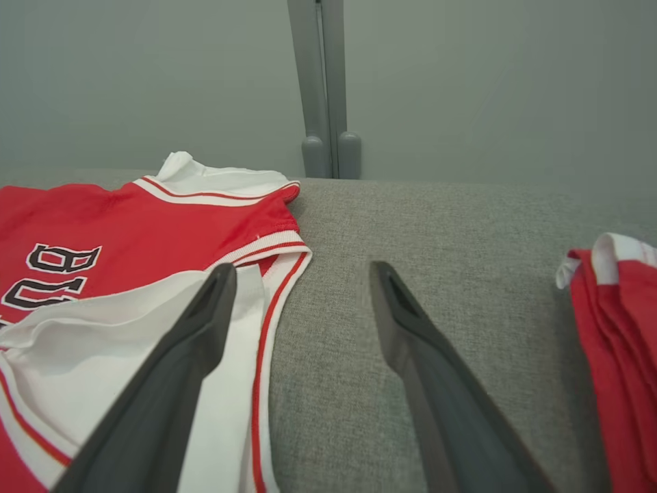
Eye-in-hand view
**How far would I have to move to get from the spot at pixel (40, 21) to the spot at pixel (97, 302) in a straight line? (in cm)**
66.9 centimeters

**How far would I have to move to get from the spot at pixel (642, 279) to the spot at pixel (397, 311) in a straight line? (in cm)**
11.6 centimeters

**How far would I have to move to get from the spot at pixel (239, 33) to the spot at pixel (288, 103) in a straight line? (in cm)**
12.1 centimeters

**Okay, how far behind the spot at pixel (97, 302) does the spot at pixel (525, 81) sit? (in cm)**
31.5 centimeters

**Given 30 centimeters, is the spot at pixel (40, 21) nearer the camera than that?**
no

**checking depth order, the spot at pixel (288, 103) or the spot at pixel (642, 279) nearer the camera?**
the spot at pixel (642, 279)

